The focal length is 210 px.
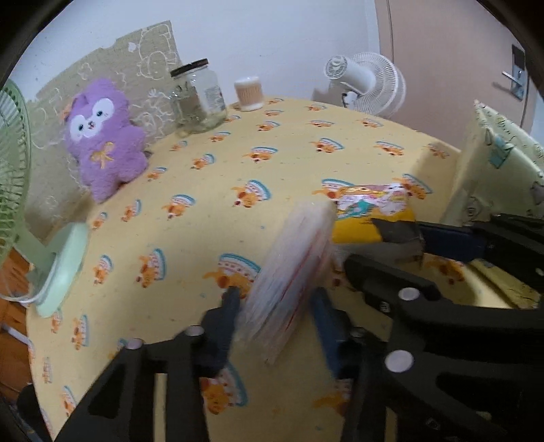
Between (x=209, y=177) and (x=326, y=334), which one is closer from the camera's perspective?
(x=326, y=334)

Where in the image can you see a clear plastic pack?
[292,269]

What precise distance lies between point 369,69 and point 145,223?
78.2 cm

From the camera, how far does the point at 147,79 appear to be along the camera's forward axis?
279 millimetres

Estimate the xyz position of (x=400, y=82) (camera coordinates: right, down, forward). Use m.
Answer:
(0.405, -0.498, 0.439)

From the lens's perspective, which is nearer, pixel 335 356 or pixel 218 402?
pixel 335 356

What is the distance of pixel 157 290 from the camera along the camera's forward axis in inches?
5.87

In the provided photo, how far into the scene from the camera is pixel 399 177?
0.185m

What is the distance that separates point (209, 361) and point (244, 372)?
0.052m

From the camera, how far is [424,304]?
0.174 feet

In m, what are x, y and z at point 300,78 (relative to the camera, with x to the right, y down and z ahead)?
(0.087, -0.538, 0.551)

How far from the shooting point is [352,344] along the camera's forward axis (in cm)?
6.9

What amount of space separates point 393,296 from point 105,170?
1.256 feet

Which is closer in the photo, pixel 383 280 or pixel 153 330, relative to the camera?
pixel 383 280

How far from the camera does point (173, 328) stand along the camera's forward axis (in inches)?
5.03

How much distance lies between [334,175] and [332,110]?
0.211 m

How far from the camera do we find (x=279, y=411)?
0.088m

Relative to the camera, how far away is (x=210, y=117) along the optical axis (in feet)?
1.087
